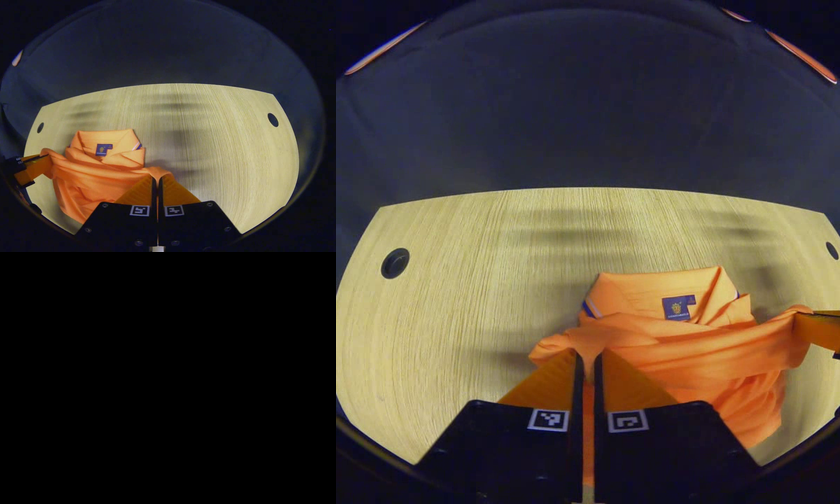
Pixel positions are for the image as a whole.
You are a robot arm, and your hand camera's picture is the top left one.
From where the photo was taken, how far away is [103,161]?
17.3cm

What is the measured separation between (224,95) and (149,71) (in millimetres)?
214

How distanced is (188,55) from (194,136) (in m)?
0.204

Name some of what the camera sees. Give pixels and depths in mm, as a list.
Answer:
- shirt (94,176): 148 mm

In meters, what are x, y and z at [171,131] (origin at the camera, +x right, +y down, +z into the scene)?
(0.008, 0.013, 0.219)

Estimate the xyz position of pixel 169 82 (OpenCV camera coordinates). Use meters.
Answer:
(0.005, -0.140, 0.303)

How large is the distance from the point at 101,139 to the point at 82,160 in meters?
0.068

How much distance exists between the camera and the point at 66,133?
21.3 cm

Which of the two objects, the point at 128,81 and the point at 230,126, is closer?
the point at 230,126

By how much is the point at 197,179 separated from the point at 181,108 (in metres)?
0.170

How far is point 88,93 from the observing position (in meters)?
0.303

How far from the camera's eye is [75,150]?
17.1 cm

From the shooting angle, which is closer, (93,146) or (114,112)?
(93,146)

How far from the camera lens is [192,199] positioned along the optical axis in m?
0.082

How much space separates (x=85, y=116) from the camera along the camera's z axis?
245mm

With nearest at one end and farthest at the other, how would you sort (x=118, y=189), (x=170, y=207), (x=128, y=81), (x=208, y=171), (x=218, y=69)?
(x=170, y=207) → (x=118, y=189) → (x=208, y=171) → (x=218, y=69) → (x=128, y=81)

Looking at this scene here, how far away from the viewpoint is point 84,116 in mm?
244

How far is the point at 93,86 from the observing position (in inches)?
10.95
